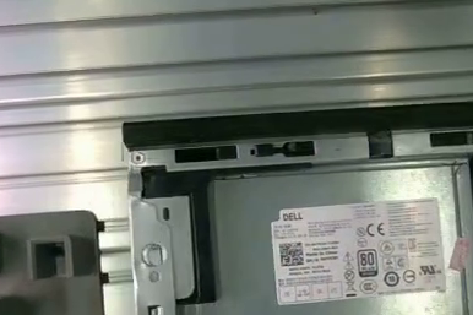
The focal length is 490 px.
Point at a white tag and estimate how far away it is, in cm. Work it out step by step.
Location: (341, 251)
Opposite edges: (273, 258), (441, 242)
Apparent size = √((441 − 273)² + (258 − 242)²) = 169 px
True size ≈ 7.7 cm
Distance from the camera = focal length × true size ÷ apparent size = 490 × 7.7 ÷ 169 = 22.3 cm
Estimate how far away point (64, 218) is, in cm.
37.0
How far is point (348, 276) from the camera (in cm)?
21.8
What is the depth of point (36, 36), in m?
0.381
